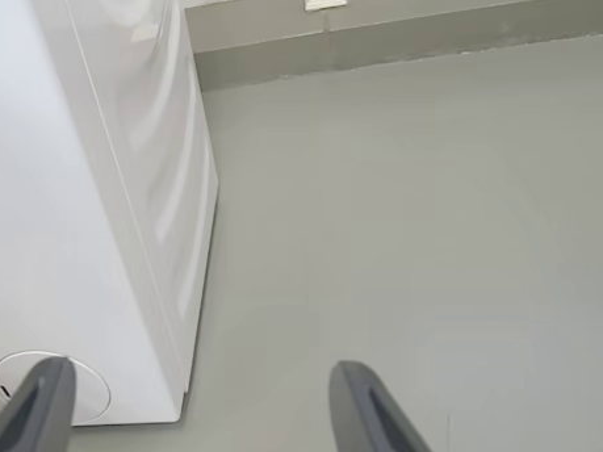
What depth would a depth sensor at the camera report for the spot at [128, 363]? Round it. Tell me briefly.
That's 52cm.
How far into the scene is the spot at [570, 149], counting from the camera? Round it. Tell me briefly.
I'd estimate 90cm.
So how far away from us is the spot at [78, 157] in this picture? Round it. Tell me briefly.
Somewhere near 40cm.
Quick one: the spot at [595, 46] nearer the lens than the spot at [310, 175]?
No.
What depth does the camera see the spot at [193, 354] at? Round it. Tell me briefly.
67cm.
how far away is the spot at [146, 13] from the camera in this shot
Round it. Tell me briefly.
Maybe 58cm.
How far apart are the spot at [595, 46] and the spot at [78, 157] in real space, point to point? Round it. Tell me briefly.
roughly 96cm
